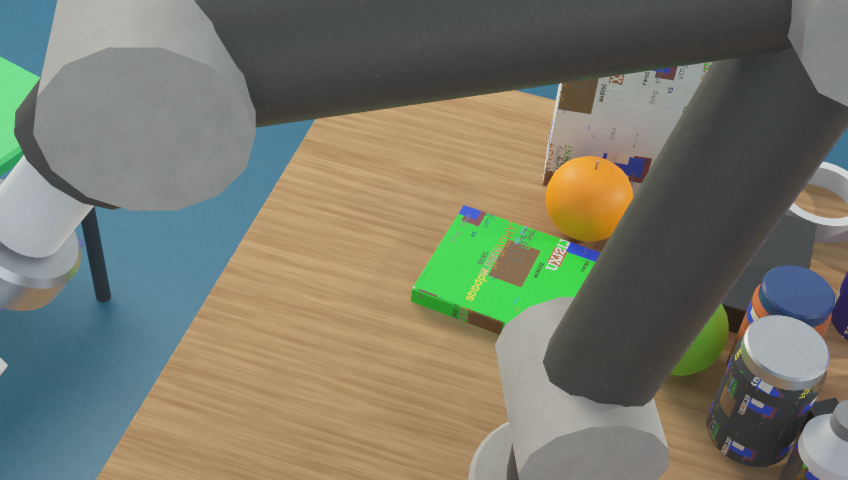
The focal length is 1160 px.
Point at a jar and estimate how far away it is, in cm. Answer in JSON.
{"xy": [768, 390], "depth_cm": 88.2}
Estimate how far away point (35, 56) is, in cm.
268.9
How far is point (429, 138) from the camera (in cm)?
121.5
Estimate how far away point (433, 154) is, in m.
1.197
